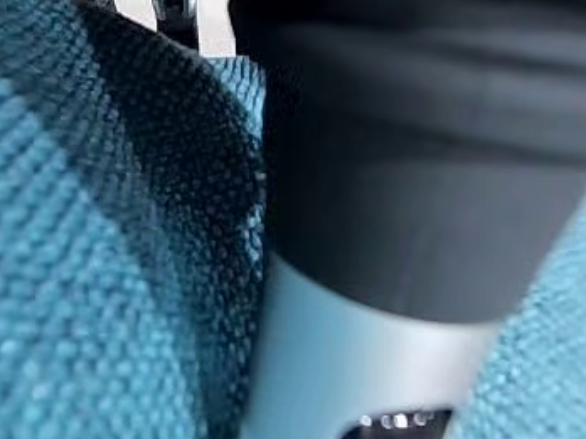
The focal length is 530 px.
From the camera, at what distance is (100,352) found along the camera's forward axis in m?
0.063

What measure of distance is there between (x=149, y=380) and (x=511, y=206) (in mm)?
47

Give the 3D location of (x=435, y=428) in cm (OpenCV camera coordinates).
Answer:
(1.6, 2.4, 6.8)

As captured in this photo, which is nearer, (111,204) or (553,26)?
(553,26)

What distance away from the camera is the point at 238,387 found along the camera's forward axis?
0.083 m

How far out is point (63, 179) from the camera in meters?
0.067

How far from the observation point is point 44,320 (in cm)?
5.8

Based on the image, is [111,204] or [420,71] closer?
[420,71]

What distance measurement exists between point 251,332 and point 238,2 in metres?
0.052

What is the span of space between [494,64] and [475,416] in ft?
0.231

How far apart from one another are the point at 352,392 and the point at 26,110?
5.5 centimetres

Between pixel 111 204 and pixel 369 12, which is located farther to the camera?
pixel 111 204

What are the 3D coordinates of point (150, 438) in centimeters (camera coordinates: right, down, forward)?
(-1.8, 2.7, 6.5)

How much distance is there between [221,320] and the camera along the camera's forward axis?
0.084m

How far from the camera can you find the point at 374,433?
0.066m

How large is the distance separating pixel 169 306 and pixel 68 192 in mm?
22

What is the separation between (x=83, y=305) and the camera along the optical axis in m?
0.063

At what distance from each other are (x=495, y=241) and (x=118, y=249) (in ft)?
0.151

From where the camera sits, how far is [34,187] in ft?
0.207

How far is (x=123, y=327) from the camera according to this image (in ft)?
0.221

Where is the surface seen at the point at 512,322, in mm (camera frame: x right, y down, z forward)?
(43, 20, 116)
